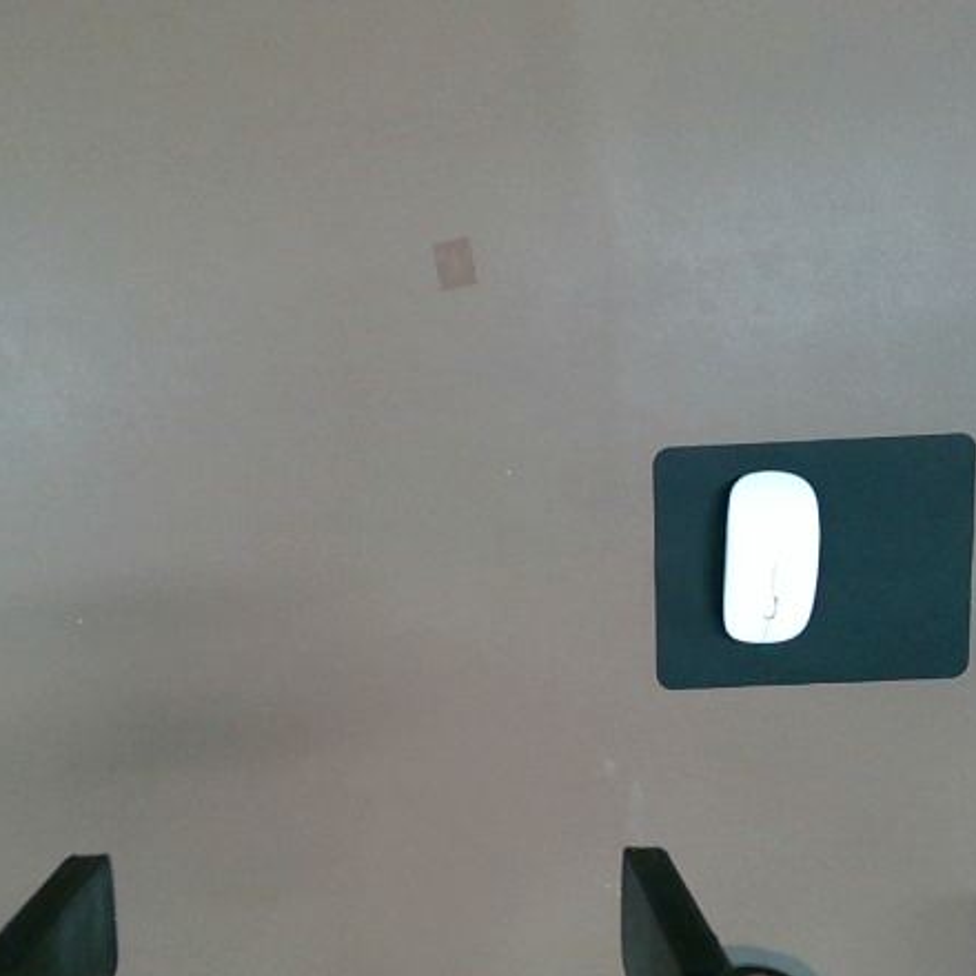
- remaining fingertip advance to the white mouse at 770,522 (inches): 15.1
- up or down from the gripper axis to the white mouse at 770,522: up
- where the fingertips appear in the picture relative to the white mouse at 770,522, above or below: below
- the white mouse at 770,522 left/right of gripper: right
